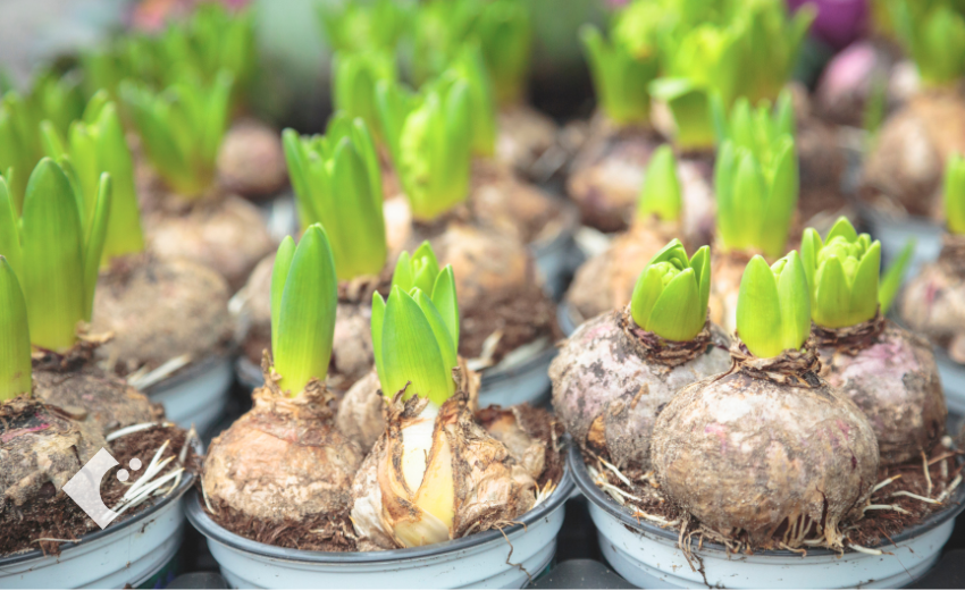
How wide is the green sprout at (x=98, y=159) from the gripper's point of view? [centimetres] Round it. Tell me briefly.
I'd say 2 cm.

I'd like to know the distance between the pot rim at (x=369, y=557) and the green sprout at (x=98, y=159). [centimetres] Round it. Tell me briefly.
Looks like 20 cm.

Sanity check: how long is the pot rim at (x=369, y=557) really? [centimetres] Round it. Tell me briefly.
It measures roughly 10 cm.

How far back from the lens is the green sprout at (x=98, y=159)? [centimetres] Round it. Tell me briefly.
Roughly 49 cm.

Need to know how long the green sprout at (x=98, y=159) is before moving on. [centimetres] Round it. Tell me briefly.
6 cm, roughly.

